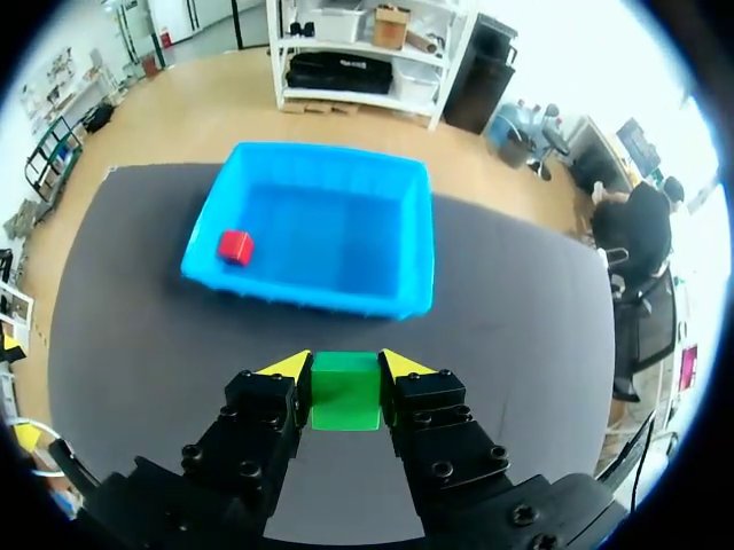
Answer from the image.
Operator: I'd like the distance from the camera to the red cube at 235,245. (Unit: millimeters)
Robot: 234 mm.
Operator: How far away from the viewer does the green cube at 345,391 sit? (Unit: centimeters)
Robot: 9.4 cm.
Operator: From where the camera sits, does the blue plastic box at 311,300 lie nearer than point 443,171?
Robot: Yes.
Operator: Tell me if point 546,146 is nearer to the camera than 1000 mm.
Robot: No.
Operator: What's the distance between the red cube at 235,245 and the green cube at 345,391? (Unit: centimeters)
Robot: 20.0 cm.
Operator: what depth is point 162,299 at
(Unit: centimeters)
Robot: 23.2 cm.
